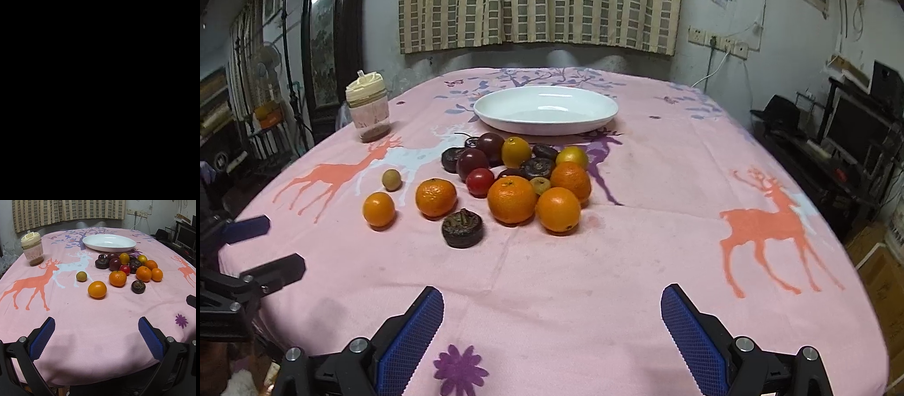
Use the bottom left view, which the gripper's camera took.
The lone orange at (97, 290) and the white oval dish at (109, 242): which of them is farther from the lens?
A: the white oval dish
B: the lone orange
A

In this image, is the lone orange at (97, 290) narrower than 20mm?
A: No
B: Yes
A

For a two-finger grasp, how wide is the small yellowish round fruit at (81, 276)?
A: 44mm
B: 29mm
B

